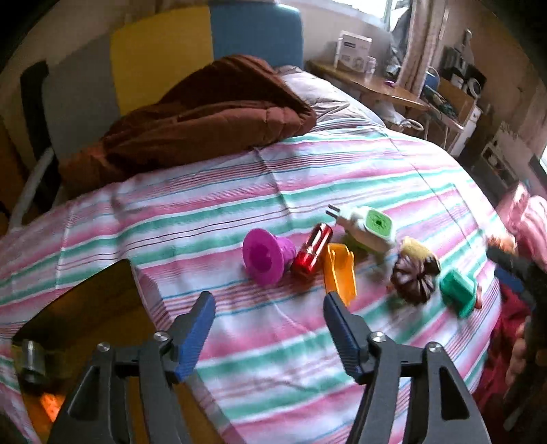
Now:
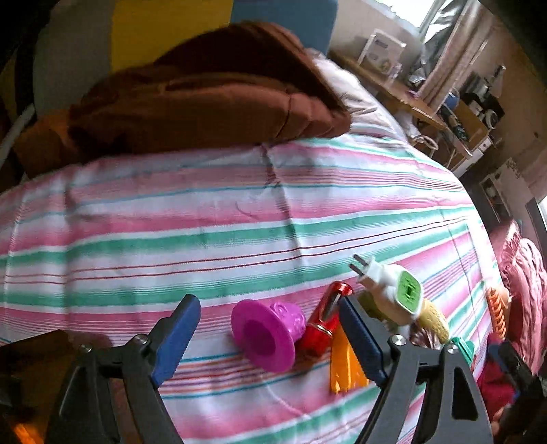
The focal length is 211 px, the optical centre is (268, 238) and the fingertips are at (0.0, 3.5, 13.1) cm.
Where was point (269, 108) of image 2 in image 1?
[253, 121]
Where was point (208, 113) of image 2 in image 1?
[212, 132]
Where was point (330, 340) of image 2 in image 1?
[317, 261]
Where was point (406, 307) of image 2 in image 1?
[378, 233]
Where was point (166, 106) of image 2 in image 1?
[181, 132]
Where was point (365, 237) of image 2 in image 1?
[343, 197]
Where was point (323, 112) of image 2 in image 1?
[293, 116]
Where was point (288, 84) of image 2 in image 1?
[265, 102]
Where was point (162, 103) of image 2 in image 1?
[178, 131]
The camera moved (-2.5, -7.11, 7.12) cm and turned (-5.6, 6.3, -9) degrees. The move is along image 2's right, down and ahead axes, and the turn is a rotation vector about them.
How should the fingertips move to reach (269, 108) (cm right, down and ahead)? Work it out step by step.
In image 1: (253, 121)
Lens distortion: noticeable, but triangulation still works here
Corrected for the turn = (253, 121) rotated by (5.6, -6.3, 9) degrees = (249, 88)
Shift in x = 249 − 269 = -20 px
Pixels from centre = 249 − 268 = -19 px
Depth = (focal length × move right − pixels from centre × move ahead) / shift = (211 × (-2.5) − (-19) × 7.12) / (-20) = (-527.5 − (-135.28)) / (-20) = -392.22 / (-20) = 19.6 cm
Right of the camera ≈ 0.1 cm
Down from the camera ≈ -14.1 cm
Offset = (right, down, depth) − fingertips = (0.1, -14.1, 19.6) − (0.0, 3.5, 13.1) = (0.1, -17.6, 6.5) cm
Would closing now pinch that exact spot? no
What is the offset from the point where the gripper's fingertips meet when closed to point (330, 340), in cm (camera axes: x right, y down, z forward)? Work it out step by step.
In image 1: (317, 261)
Lens distortion: too large to triangulate
Depth by eye ≈ 14.6 cm
Right of the camera ≈ 4.8 cm
Down from the camera ≈ 8.0 cm
Offset = (right, down, depth) − fingertips = (4.8, 8.0, 14.6) − (0.0, 3.5, 13.1) = (4.8, 4.5, 1.5) cm
Would closing now pinch that exact spot? no
